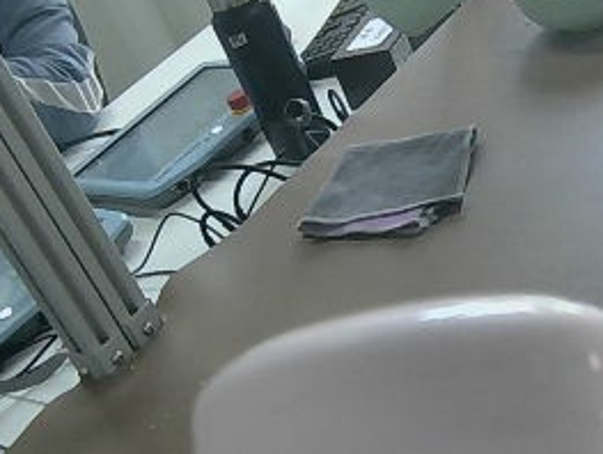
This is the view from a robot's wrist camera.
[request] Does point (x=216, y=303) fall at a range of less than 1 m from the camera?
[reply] Yes
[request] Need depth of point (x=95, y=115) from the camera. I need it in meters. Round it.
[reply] 1.59
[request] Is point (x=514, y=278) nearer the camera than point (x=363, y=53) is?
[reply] Yes
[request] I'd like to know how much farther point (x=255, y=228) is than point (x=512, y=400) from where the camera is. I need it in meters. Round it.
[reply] 0.79
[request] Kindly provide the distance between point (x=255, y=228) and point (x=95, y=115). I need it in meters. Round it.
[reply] 0.75
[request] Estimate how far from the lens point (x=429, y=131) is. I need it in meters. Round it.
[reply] 0.93
